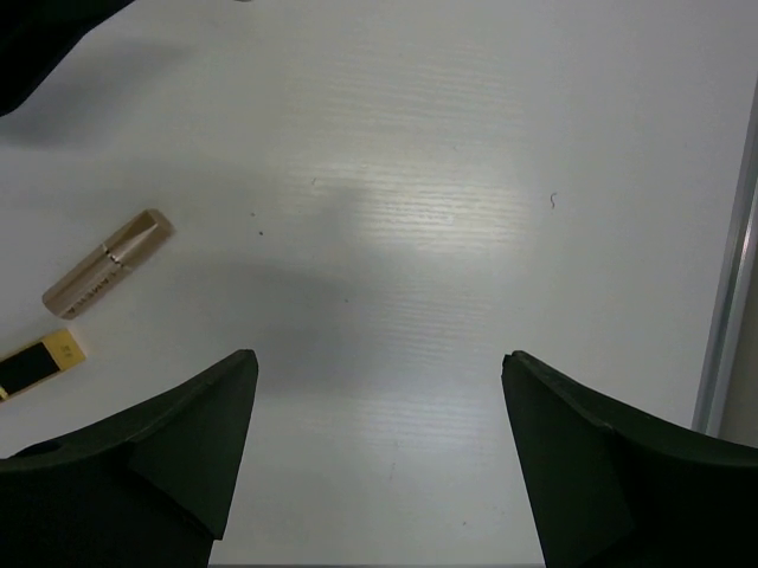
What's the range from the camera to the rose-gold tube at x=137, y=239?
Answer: About 26.0 cm.
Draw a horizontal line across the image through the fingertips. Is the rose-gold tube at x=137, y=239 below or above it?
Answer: In the image, the rose-gold tube at x=137, y=239 is above the fingertips.
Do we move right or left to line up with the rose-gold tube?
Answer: Hmm, left.
